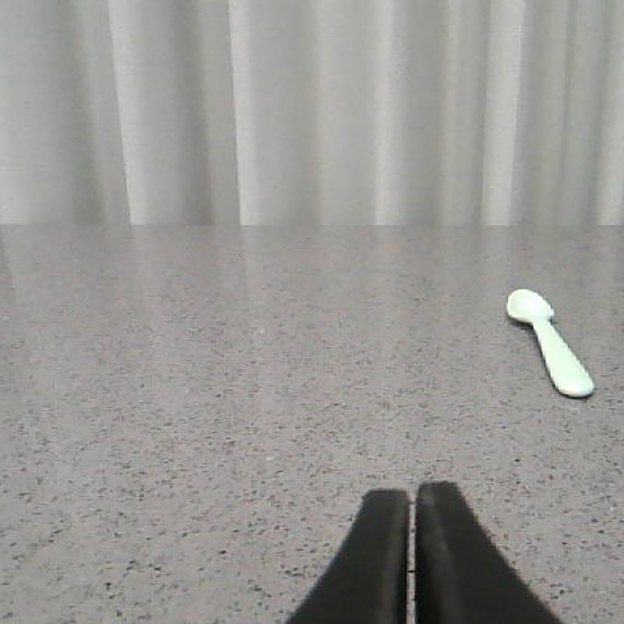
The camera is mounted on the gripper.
With respect to the gripper tips, the lateral displacement of the spoon is 0.094 m to the right.
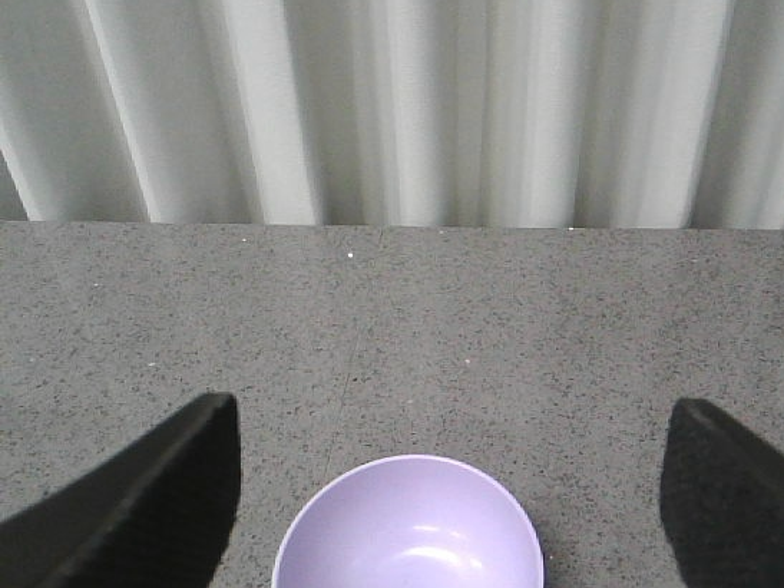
With respect to the gripper tips, the lateral displacement of the bowl is 0.024 m to the left.
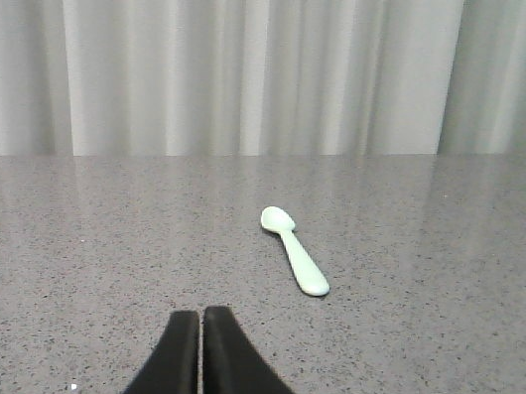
With respect to the gripper tips, the lateral displacement of the spoon is 0.083 m to the right.
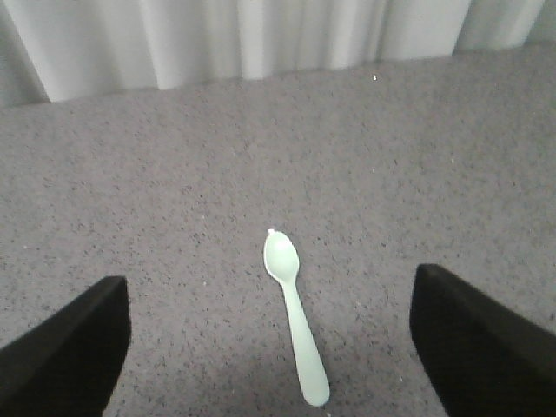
With respect to the gripper tips, the lateral displacement of the small pale mint-green plastic spoon is 0.015 m to the right.
